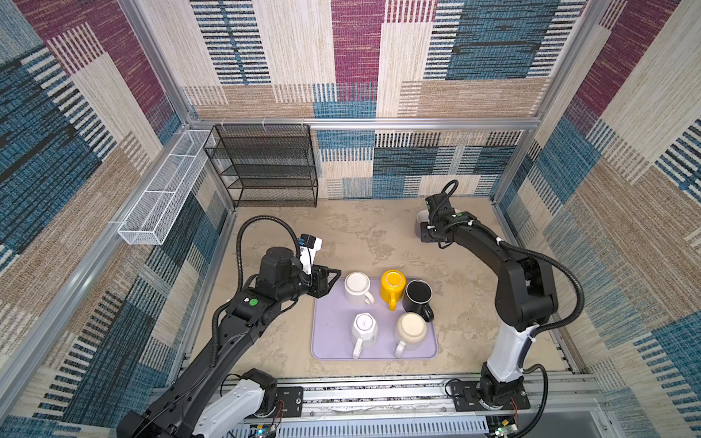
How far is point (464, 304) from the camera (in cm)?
92.5
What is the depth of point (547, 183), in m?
0.949
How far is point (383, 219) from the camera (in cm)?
117.5
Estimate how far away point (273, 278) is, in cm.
55.6
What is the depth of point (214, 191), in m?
1.146
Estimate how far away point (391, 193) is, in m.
1.259
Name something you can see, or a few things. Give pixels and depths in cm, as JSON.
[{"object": "black ceramic mug", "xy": [418, 292], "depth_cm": 84.8}, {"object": "black mesh wire shelf", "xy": [260, 165], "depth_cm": 112.6}, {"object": "white upside-down mug", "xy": [356, 285], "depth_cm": 88.6}, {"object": "cream upside-down mug", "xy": [411, 327], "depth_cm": 78.8}]
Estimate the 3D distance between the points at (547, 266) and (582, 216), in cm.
42.2
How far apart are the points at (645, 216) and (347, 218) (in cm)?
87.8
